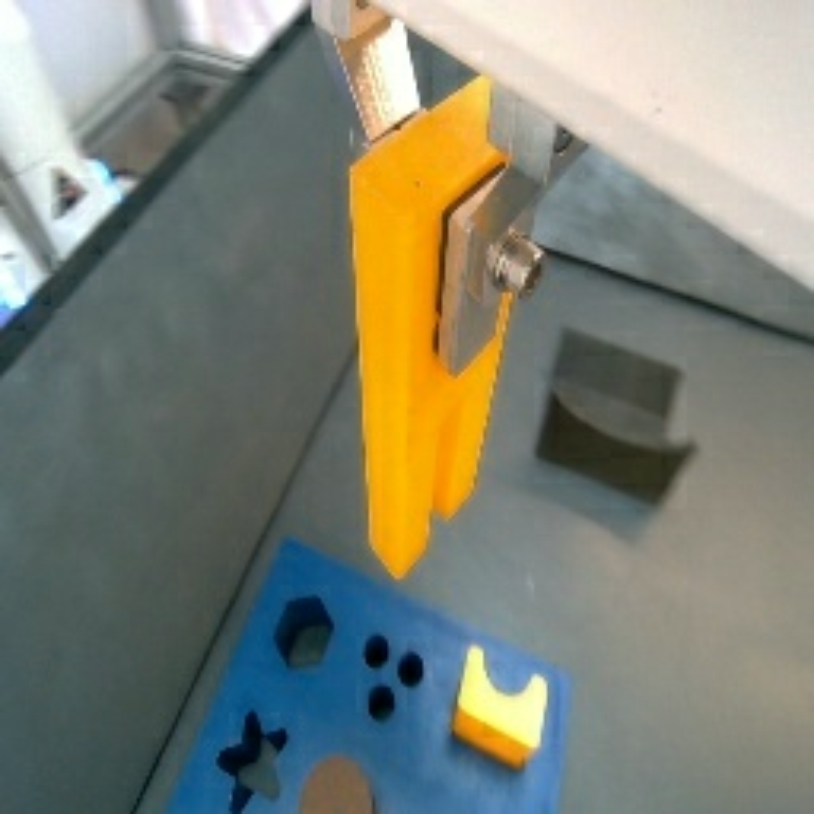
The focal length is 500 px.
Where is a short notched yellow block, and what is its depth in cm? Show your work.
Location: (494, 723)
Edge pixels: (460, 692), (541, 728)
Size in pixels = √((541 − 460)² + (728 − 692)²) = 89 px
True size ≈ 4.8 cm
Depth = focal length × true size / size in pixels = 500 × 4.8 / 89 = 27.0 cm
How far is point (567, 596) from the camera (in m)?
0.42
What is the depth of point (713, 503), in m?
0.46
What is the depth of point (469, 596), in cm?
42.4
